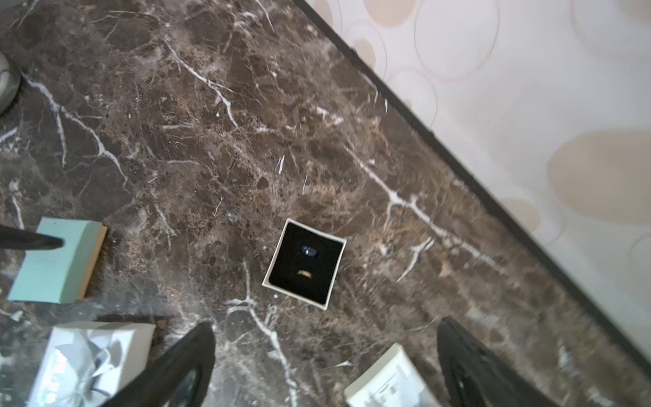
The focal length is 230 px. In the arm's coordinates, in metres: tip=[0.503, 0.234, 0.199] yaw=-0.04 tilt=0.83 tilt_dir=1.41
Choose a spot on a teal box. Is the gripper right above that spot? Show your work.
Teal box: pixel (59, 266)
Where the gripper would land: (306, 307)
Error right in the image ≈ -0.255 m
Error up in the image ≈ 0.037 m
Image right, in the arm's axes = (cos(yaw), sin(yaw)) = (cos(-0.04), sin(-0.04)) = (0.999, -0.040)
Image up, in the arm's axes = (-sin(yaw), cos(yaw)) = (0.040, 0.999)
Move = error right × image right + error up × image up = -0.255 × (0.999, -0.040) + 0.037 × (0.040, 0.999) = (-0.253, 0.047) m
Goal = tip + move = (0.503, 0.234) + (-0.253, 0.047) = (0.250, 0.281) m
Distance to move = √((-0.253)² + 0.047²) = 0.257 m
Lined up (within 0.02 m)? 0.257 ≥ 0.02, so no
